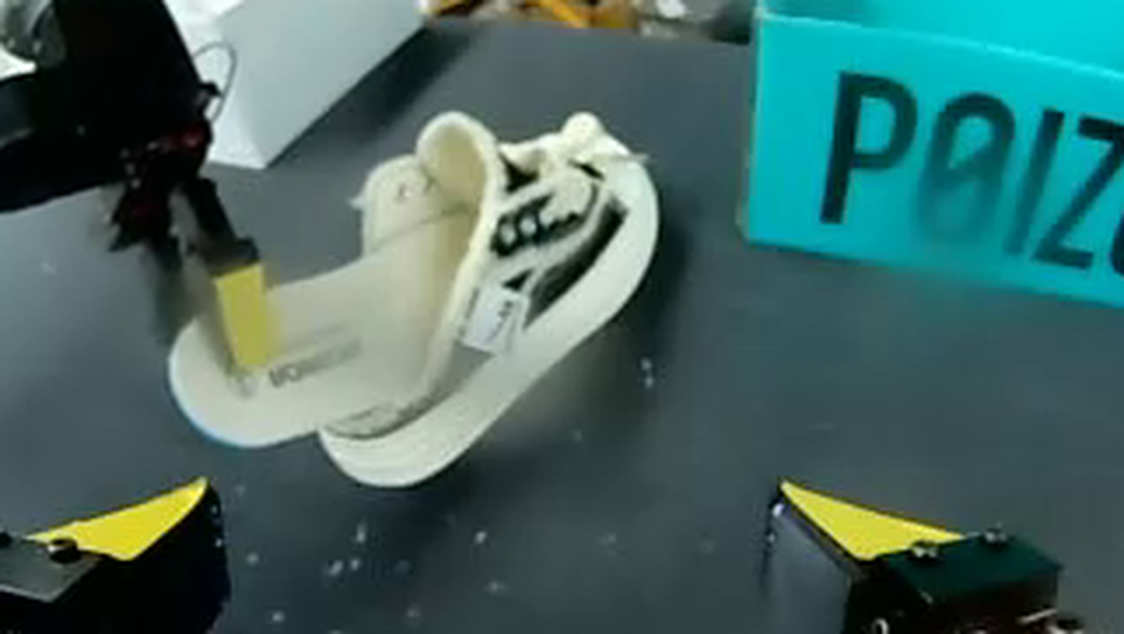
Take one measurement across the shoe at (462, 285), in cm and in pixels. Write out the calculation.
Physical span ≈ 13.6 cm
Endpoints: (368, 181), (543, 373)
Span in pixels = √((543 − 368)² + (373 − 181)²) = 260 px
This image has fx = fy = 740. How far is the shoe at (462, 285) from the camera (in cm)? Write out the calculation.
Depth = focal length × physical span / span in pixels = 740 × 13.6 / 260 = 38.7 cm
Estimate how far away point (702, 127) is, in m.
0.57
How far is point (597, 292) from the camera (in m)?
0.41
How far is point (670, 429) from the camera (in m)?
0.36
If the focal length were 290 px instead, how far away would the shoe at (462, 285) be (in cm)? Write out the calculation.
Depth = focal length × physical span / span in pixels = 290 × 13.6 / 260 = 15.2 cm
